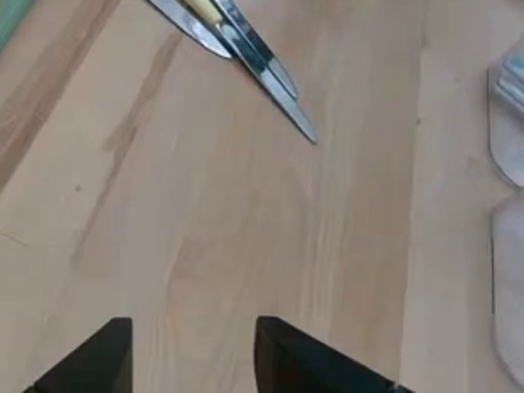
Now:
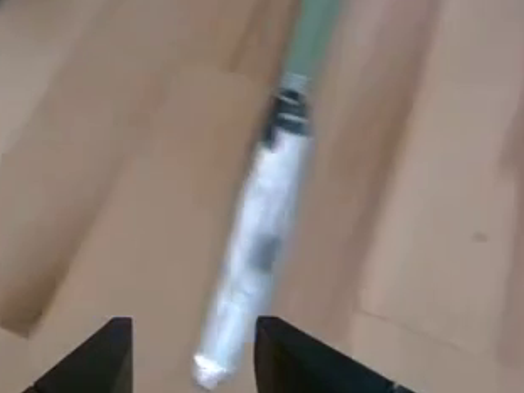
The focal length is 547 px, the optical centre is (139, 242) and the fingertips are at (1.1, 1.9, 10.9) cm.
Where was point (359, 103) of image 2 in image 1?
[17, 92]
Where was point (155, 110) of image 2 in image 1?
out of view
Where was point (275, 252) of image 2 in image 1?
out of view
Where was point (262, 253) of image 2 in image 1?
out of view
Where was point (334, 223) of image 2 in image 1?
out of view
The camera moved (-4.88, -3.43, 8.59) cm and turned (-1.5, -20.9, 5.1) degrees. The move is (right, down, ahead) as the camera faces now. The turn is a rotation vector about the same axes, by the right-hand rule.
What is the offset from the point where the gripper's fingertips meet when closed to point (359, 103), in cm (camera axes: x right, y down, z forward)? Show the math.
In image 1: (17, 92)
Lens distortion: small
With the camera's turn undone = (17, 92) rotated by (1.5, 20.9, -5.1) degrees = (205, 82)
Parallax in x = 205 - 359 = -154 px
Pixels from centre = 205 - 139 = 66 px
Depth = (focal length * move right - pixels from centre * move ahead) / parallax = (547 * (-4.88) - 66 * 8.59) / (-154) = (-2669.36 - 566.94) / (-154) = -3236.3 / (-154) = 21.0 cm
Right of the camera = (x - centre x) * depth / focal length = (359 - 139) * 21.0 / 547 = 8.4 cm
Down from the camera = (y - centre y) * depth / focal length = (103 - 242) * 21.0 / 547 = -5.3 cm
From the fingertips = (right, down, depth) - fingertips = (8.4, -5.3, 21.0) - (1.1, 1.9, 10.9) = (7.3, -7.2, 10.1) cm
Between the fingers? no
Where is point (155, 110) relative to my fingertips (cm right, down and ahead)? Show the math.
In image 1: out of view, so can't triangulate
Depth by eye ≈ 21.4 cm
Right of the camera = (x - centre x) * depth / focal length = (155 - 139) * 21.4 / 547 = 0.6 cm
Down from the camera = (y - centre y) * depth / focal length = (110 - 242) * 21.4 / 547 = -5.2 cm
From the fingertips = (right, down, depth) - fingertips = (0.6, -5.2, 21.4) - (1.1, 1.9, 10.9) = (-0.5, -7.1, 10.5) cm
Between the fingers? no
